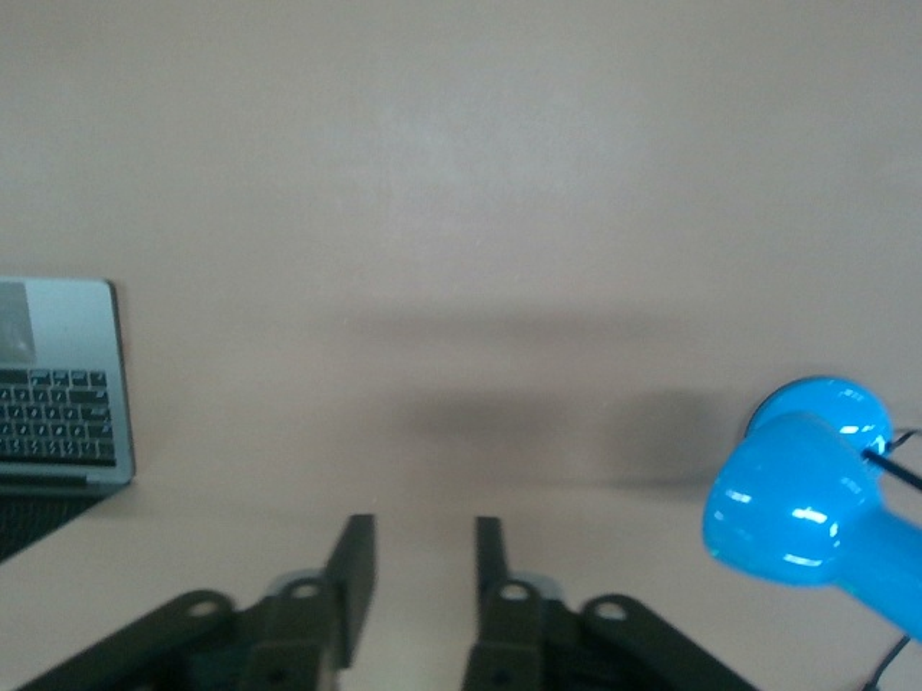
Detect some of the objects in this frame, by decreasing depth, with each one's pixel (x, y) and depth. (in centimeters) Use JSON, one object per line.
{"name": "silver laptop", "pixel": [65, 416], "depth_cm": 56.4}
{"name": "blue desk lamp", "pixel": [798, 501], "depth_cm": 32.1}

